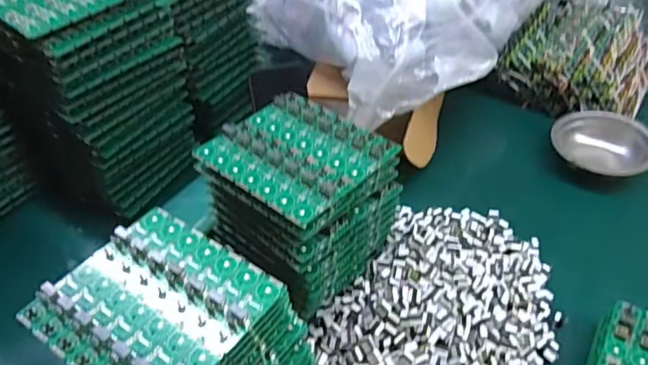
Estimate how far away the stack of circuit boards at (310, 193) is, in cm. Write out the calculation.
Endpoints: (224, 128), (369, 262)
Real size ~ 20.6 cm
Size in pixels = sqrt((369 - 224)**2 + (262 - 128)**2) = 197 px
Focal length ~ 480 px
Distance from the camera = focal length * real size / size in pixels = 480 * 20.6 / 197 = 50.2 cm
